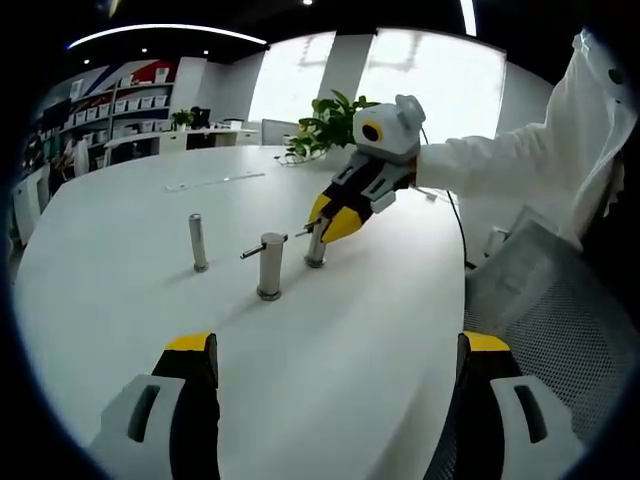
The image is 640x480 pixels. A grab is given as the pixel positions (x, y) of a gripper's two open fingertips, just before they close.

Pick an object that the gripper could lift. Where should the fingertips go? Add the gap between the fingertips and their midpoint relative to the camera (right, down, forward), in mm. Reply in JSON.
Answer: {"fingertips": [[257, 255], [283, 278]], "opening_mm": 40, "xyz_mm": [-59, 20, 187]}

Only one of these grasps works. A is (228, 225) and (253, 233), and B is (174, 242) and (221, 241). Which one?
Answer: B

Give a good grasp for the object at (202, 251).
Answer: [[178, 246], [216, 239]]

